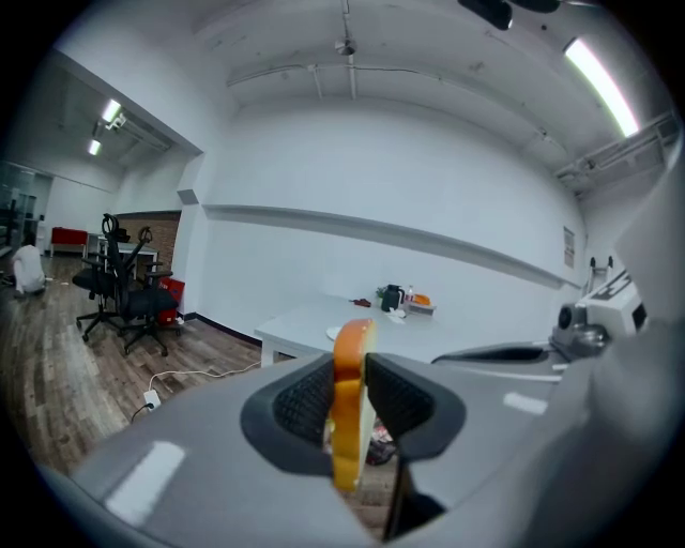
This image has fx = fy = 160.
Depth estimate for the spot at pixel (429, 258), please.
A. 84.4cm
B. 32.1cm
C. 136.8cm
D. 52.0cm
C.
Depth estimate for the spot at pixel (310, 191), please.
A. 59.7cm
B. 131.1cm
B.
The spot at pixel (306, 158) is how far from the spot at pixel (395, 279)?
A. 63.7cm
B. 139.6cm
B.
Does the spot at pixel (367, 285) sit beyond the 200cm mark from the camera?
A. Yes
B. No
B.
